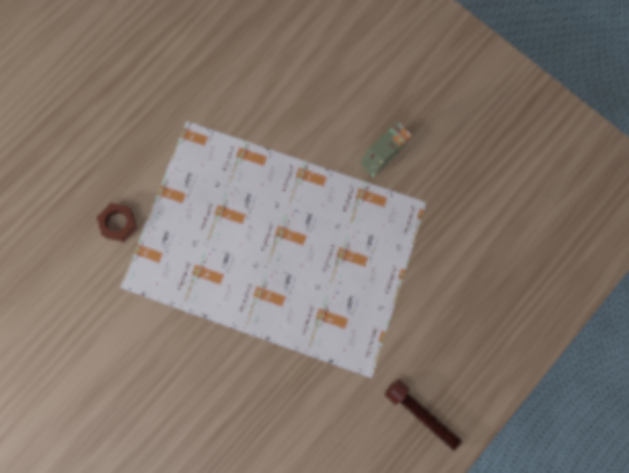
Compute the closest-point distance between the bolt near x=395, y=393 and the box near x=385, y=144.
23.0 centimeters
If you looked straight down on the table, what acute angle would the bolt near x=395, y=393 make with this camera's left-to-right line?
41 deg
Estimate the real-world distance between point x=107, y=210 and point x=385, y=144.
31.6 centimeters
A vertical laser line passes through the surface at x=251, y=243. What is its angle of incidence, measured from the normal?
0 deg
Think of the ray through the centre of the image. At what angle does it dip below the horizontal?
78 deg
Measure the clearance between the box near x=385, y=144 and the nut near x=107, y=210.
26.9 centimeters
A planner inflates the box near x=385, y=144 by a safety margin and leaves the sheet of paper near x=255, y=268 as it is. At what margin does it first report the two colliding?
0.8 centimeters
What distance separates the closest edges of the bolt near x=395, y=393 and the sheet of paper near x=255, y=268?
2.0 centimeters
